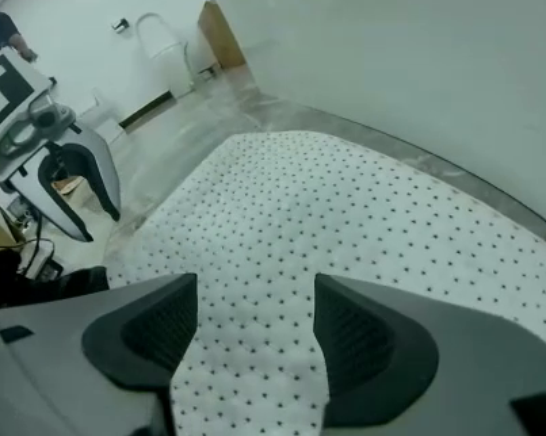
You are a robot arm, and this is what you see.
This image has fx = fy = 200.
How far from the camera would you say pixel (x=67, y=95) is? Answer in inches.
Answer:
roughly 60.4 in
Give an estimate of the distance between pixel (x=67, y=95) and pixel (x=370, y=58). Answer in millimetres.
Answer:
roughly 3278 mm
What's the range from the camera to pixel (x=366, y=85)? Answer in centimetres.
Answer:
roughly 23.9 cm
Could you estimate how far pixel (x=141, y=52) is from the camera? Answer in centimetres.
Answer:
roughly 166.0 cm
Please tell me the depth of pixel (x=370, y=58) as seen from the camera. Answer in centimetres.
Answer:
roughly 19.8 cm
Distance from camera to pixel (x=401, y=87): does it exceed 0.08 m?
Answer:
yes
